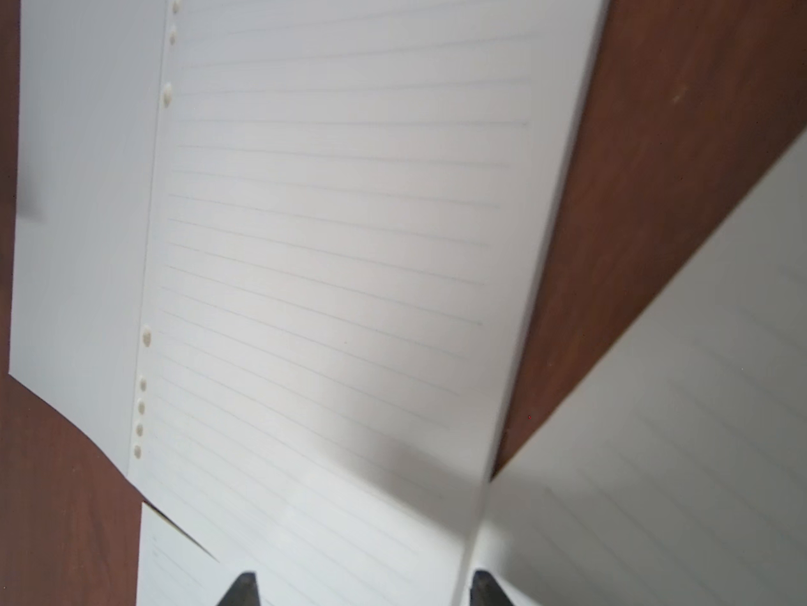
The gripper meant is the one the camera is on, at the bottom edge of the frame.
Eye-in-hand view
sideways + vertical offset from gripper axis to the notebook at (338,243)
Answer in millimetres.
It's 11 millimetres left and 61 millimetres up.

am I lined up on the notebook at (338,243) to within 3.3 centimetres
Nope

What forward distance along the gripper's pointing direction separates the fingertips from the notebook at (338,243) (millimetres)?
It's 58 millimetres.

